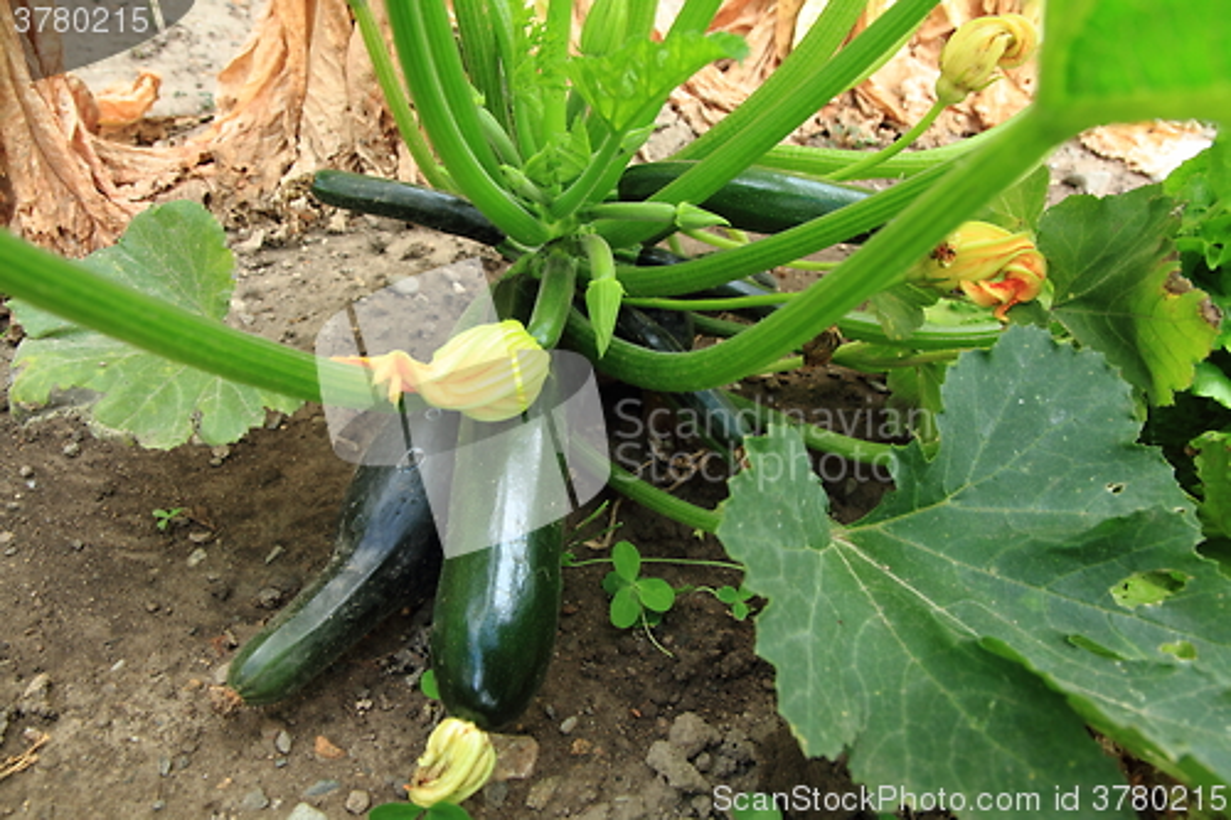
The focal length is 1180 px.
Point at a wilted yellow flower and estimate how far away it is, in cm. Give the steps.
Location: (469, 373)
Endpoints: (338, 360), (547, 368)
Size in pixels = √((547 − 338)² + (368 − 360)²) = 209 px
True size ≈ 11.3 cm
Depth = focal length × true size / size in pixels = 1180 × 11.3 / 209 = 63.8 cm
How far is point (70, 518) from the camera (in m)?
0.77
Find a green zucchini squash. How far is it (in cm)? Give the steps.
Location: (498, 572)
Endpoints: (486, 730), (510, 419)
Size in pixels = √((510 − 486)² + (730 − 419)²) = 312 px
True size ≈ 17.4 cm
Depth = focal length × true size / size in pixels = 1180 × 17.4 / 312 = 65.8 cm
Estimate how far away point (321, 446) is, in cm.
85.4
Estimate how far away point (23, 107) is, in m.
0.93
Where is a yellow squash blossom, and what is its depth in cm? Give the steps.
Location: (986, 267)
Endpoints: (922, 262), (1045, 272)
Size in pixels = √((1045 − 922)² + (272 − 262)²) = 123 px
True size ≈ 7.5 cm
Depth = focal length × true size / size in pixels = 1180 × 7.5 / 123 = 72.0 cm
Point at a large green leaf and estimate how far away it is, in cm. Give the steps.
Location: (134, 373)
Endpoints: (121, 429), (188, 203)
Size in pixels = √((188 − 121)² + (429 − 203)²) = 236 px
True size ≈ 14.5 cm
Depth = focal length × true size / size in pixels = 1180 × 14.5 / 236 = 72.5 cm
